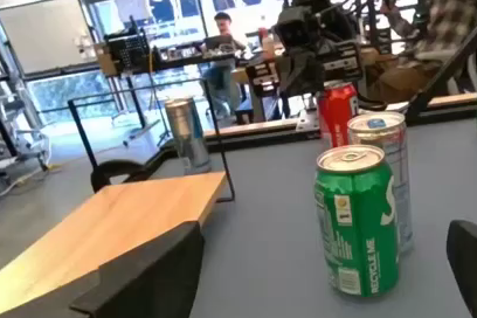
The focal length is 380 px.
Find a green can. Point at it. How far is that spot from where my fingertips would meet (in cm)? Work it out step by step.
Where the fingertips would meet: pixel (324, 239), depth ≈ 11.0 cm
Green can: pixel (354, 200), depth ≈ 28.9 cm
Ahead = object depth − fingertip depth = 28.9 − 11.0 = 17.9 cm
Right of the fingertips ≈ 4.0 cm
Down from the fingertips ≈ 0.1 cm
Straight-line distance = √(ahead² + right² + down²) = √(17.9² + 4.0² + 0.1²) = 18.3 cm
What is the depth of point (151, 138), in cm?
360.2
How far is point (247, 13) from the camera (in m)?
3.707
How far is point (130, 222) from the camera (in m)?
0.442
